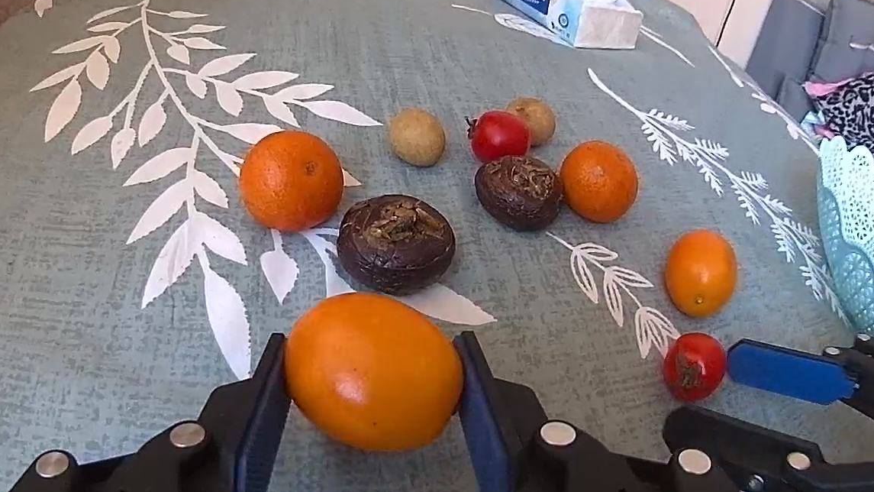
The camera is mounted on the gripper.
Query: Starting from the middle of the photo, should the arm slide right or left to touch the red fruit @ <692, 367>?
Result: right
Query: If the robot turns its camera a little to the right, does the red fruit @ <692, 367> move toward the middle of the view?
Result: yes
